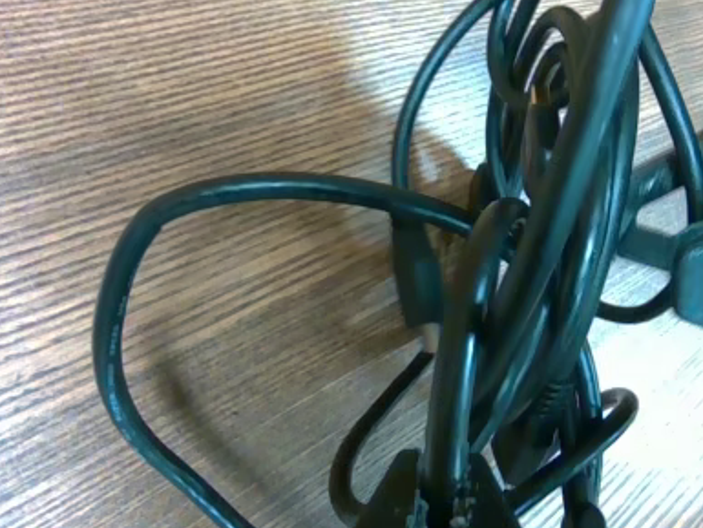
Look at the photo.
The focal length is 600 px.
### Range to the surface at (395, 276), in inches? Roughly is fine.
8

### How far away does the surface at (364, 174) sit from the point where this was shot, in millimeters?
201

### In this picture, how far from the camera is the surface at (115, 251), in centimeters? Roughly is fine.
15

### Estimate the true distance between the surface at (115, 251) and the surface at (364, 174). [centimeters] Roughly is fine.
8

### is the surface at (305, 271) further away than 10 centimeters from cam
yes

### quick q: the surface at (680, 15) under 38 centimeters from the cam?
yes

